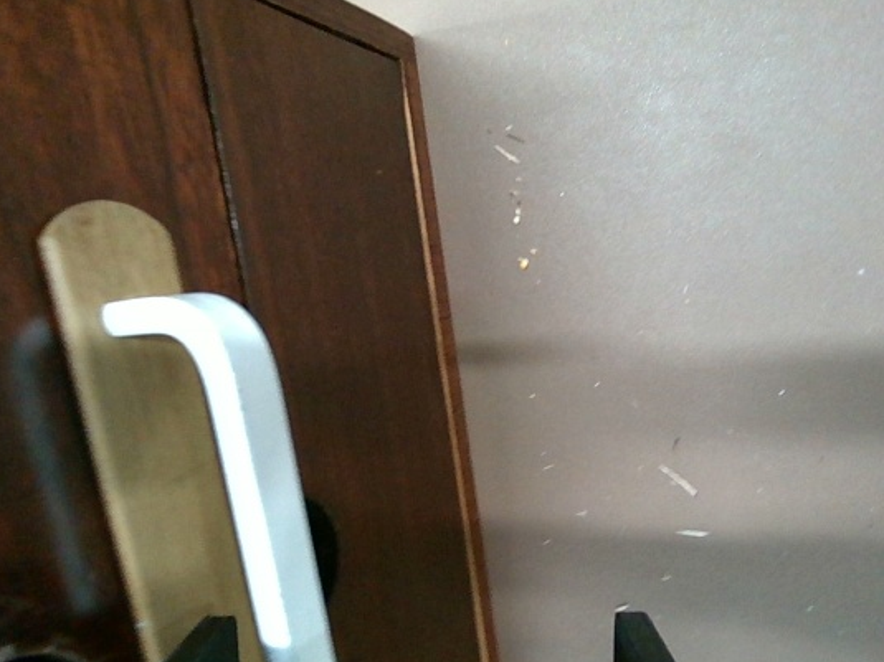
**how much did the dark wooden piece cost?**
can't tell from the photo

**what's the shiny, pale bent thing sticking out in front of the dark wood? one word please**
handle

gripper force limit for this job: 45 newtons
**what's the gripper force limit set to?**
45 newtons

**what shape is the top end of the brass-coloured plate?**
it's rounded, like a smooth arch.

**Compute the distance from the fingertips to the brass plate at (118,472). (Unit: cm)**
8.4

